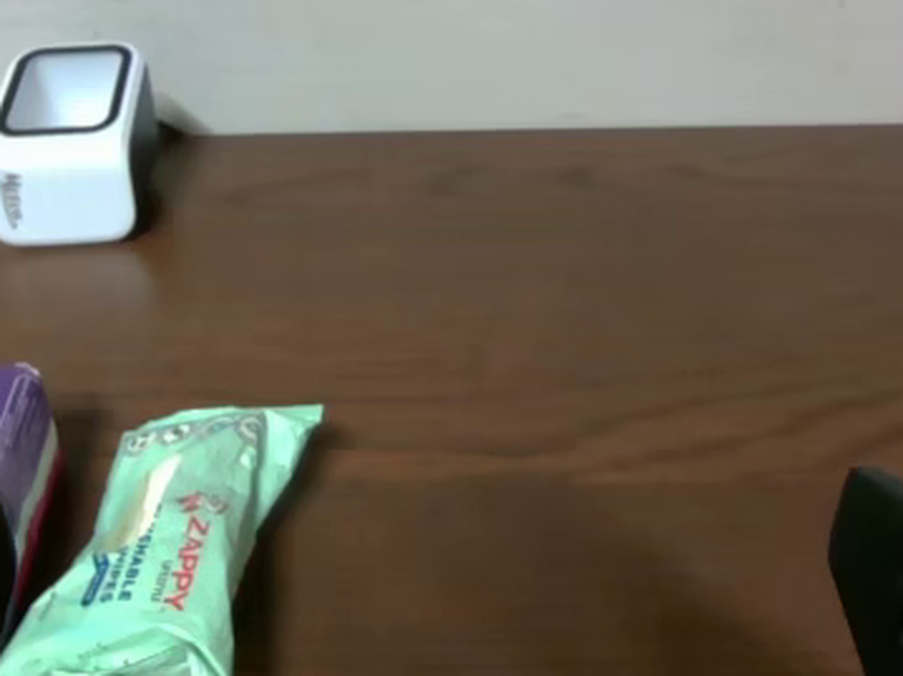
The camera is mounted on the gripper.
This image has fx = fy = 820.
Prompt: In standard image coordinates, where y grows downward, which of the white rounded barcode scanner or the pale teal soft pouch has the smaller y value?
Response: the white rounded barcode scanner

Prompt: If the only one of the white rounded barcode scanner and the pale teal soft pouch left unmoved is the one nearest the lens, is the pale teal soft pouch left unmoved?
Response: yes

Prompt: Sideways bump of the pale teal soft pouch with the gripper: trailing edge is left or right, camera view?
Response: right

Prompt: If the arm jogs its gripper a bit to the right in the camera image, does that move it toward or away from the white rounded barcode scanner?
Response: away from

Prompt: Suppose the picture is shown in a mirror. Does the white rounded barcode scanner then appear on the right?
Response: yes

